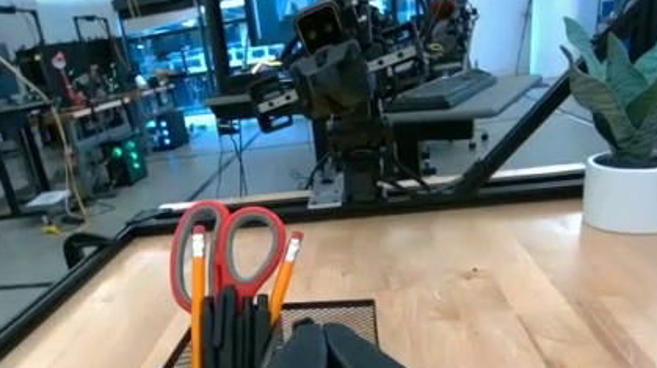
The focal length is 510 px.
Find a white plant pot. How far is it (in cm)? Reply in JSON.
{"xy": [634, 198], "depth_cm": 55.1}
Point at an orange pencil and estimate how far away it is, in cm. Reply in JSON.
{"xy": [283, 282], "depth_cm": 29.8}
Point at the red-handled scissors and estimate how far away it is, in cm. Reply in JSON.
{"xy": [206, 212], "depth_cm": 31.7}
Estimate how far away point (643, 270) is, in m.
0.486
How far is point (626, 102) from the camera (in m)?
0.537
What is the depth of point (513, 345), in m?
0.410
